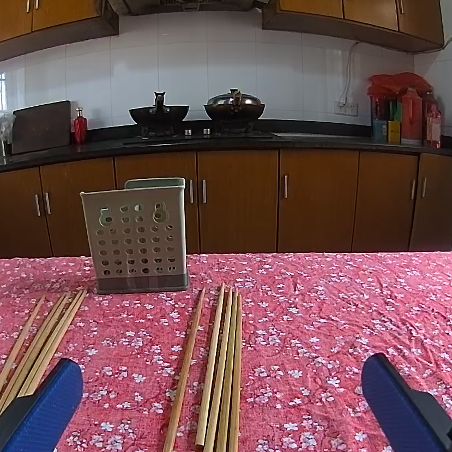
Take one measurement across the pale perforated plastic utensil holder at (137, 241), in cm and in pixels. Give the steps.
Actual span: about 12.4 cm
Edges: (88, 238), (185, 233)
Apparent span = sqrt((185 - 88)^2 + (238 - 233)^2) = 97 px
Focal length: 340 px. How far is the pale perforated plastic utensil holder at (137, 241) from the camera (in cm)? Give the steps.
Depth = focal length * actual span / apparent span = 340 * 12.4 / 97 = 43.5 cm
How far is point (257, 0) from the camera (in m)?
1.45
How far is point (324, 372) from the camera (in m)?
0.29
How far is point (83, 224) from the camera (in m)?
1.49
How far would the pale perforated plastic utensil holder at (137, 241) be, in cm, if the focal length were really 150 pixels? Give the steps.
Depth = focal length * actual span / apparent span = 150 * 12.4 / 97 = 19.2 cm
